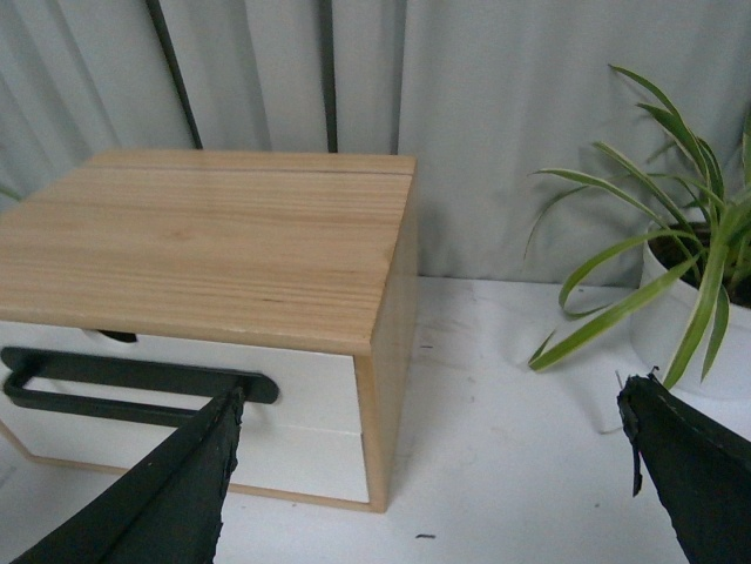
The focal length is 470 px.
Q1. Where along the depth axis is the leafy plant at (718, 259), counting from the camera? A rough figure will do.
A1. 0.39 m.

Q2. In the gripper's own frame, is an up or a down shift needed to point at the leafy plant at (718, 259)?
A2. Down.

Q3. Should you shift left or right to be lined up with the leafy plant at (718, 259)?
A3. Right.

